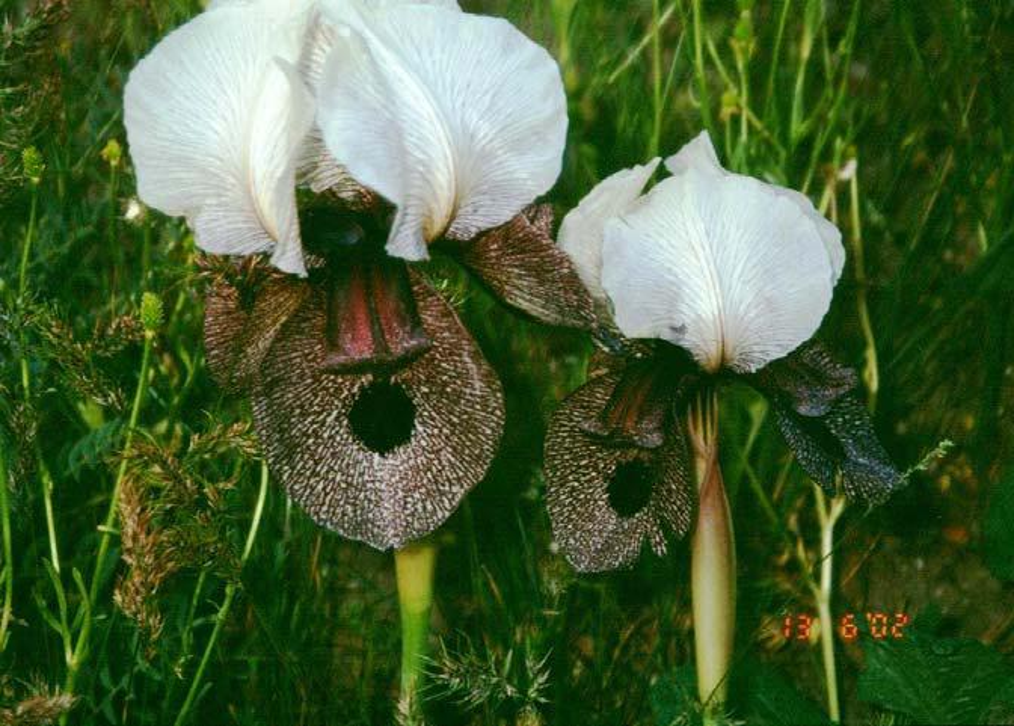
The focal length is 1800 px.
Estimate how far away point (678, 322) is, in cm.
44.5
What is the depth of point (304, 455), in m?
0.442
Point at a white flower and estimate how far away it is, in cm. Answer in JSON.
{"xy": [708, 260], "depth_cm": 44.2}
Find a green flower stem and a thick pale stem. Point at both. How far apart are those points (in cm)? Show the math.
Green flower stem: pixel (27, 376), depth: about 51.3 cm
Thick pale stem: pixel (712, 563), depth: about 47.9 cm
Difference across the image: about 19.8 cm
Depth difference = 51.3 - 47.9 = 3.4 cm
Straight-line distance = sqrt(difference across the image^2 + depth difference^2) = sqrt(19.8^2 + 3.4^2) = 20.1 cm
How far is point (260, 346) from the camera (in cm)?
45.4
